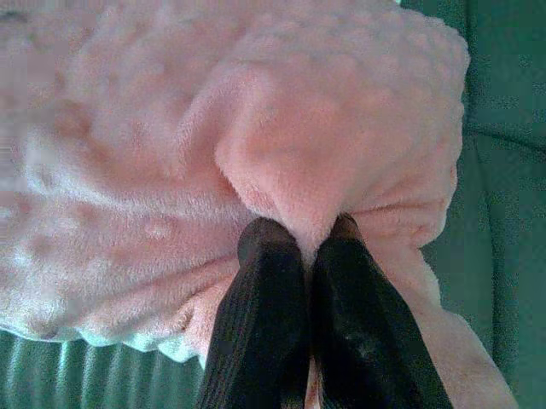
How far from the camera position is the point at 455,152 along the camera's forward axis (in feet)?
0.456

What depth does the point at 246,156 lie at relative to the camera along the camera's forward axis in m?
0.088

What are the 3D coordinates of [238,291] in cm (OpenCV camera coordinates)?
(-0.7, 1.8, 6.8)

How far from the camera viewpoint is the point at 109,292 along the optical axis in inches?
4.00

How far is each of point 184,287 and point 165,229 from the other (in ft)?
0.060

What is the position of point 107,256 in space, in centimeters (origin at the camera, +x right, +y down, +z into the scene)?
(-4.8, 1.6, 10.1)

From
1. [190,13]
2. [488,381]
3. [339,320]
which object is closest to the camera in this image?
[339,320]

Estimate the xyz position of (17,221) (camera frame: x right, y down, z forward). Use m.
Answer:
(-0.077, 0.006, 0.103)

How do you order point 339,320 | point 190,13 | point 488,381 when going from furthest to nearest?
point 190,13 → point 488,381 → point 339,320

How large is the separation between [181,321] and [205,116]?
0.194 ft

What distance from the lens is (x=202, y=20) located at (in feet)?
0.424

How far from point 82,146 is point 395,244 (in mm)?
103

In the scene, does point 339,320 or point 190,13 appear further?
point 190,13

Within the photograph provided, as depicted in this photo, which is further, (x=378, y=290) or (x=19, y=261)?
(x=19, y=261)

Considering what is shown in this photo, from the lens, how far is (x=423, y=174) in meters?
0.124

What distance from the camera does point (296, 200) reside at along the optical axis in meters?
0.080

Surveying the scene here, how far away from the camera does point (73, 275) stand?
0.101 metres

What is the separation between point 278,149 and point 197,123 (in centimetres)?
2.4

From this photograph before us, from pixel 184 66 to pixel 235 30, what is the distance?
0.090ft

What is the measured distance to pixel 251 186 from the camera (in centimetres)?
8.6

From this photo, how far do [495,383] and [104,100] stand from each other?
0.138 m

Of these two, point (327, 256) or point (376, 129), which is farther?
point (376, 129)

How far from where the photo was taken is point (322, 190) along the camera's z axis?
0.271 ft
